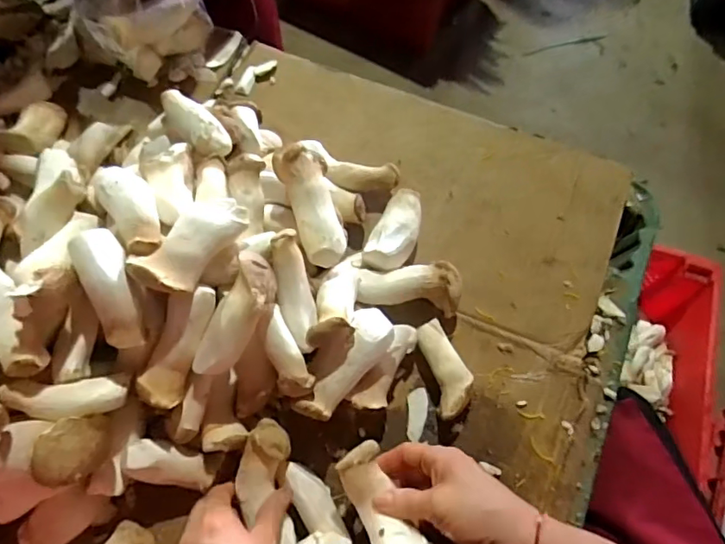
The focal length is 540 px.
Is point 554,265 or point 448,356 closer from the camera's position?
point 448,356

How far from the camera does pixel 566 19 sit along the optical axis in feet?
5.98

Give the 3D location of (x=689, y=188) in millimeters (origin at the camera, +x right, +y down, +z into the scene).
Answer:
(957, -244, 1572)

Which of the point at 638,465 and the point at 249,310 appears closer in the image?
the point at 249,310

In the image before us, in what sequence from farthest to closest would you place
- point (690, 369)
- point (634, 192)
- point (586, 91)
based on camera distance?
1. point (586, 91)
2. point (690, 369)
3. point (634, 192)

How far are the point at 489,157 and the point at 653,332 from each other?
2.709 feet

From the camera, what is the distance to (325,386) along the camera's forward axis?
459 millimetres

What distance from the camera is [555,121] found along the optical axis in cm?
171.5

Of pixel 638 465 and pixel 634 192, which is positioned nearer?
pixel 638 465

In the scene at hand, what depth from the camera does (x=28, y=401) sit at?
1.352ft

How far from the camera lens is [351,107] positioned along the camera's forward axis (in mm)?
644

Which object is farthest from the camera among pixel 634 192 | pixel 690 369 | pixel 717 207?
pixel 717 207

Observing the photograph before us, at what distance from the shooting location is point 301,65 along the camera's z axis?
671mm

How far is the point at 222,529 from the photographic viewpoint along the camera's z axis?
39.2 cm

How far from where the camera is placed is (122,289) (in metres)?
0.41

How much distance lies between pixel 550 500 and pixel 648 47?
1789 millimetres

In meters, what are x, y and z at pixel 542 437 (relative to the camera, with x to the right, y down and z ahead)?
(0.167, 0.154, 0.499)

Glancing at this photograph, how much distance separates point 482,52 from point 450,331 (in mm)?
1497

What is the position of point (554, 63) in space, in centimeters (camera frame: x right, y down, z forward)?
(62.4, -67.7, 174.2)

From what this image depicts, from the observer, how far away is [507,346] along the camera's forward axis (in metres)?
0.53

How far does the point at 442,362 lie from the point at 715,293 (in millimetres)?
893

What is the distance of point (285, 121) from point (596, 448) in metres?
0.49

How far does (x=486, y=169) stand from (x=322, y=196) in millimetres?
215
